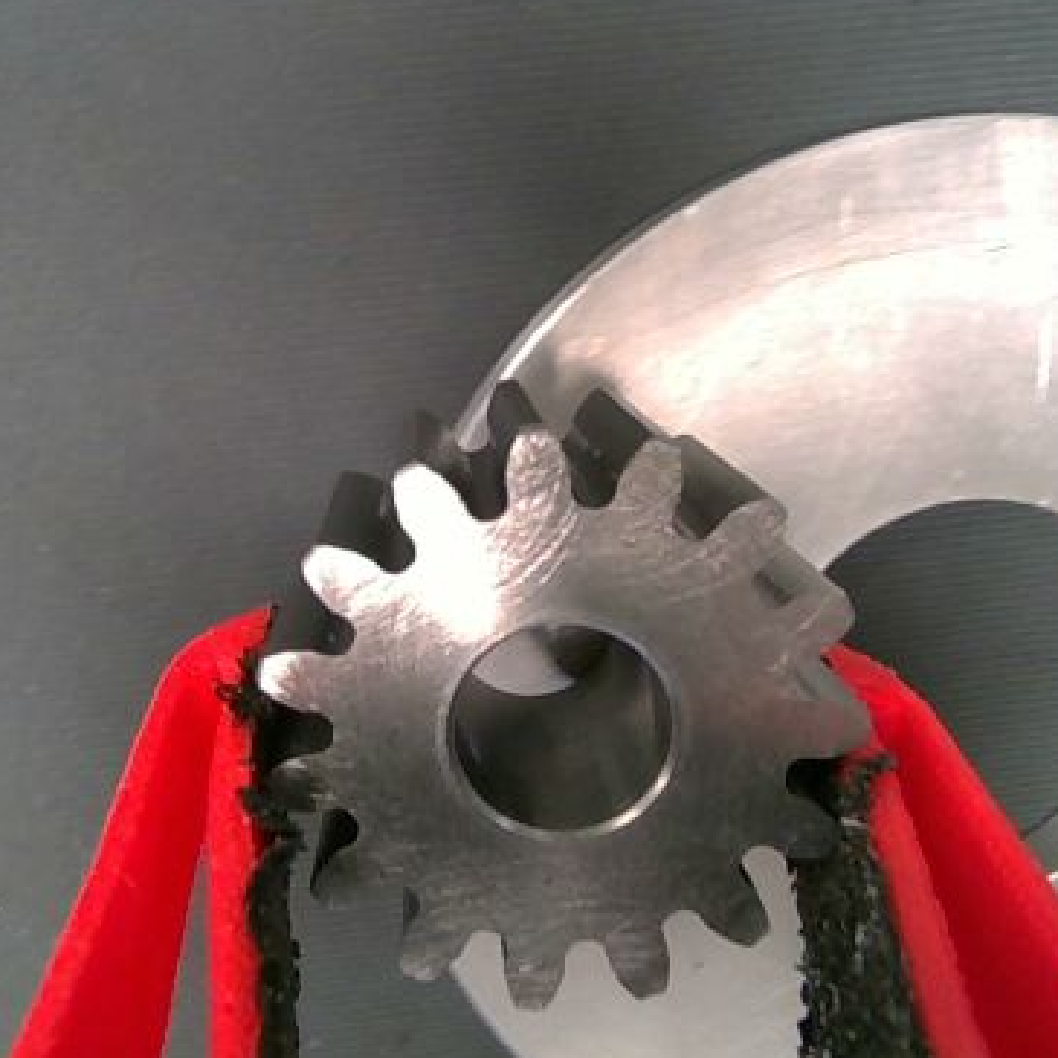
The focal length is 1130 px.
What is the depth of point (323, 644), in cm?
7.7
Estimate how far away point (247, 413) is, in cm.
12.5
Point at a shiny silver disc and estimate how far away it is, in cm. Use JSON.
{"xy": [914, 317], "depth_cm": 12.0}
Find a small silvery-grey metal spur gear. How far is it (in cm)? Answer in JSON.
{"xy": [572, 694], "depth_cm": 9.5}
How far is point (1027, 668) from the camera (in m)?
0.135
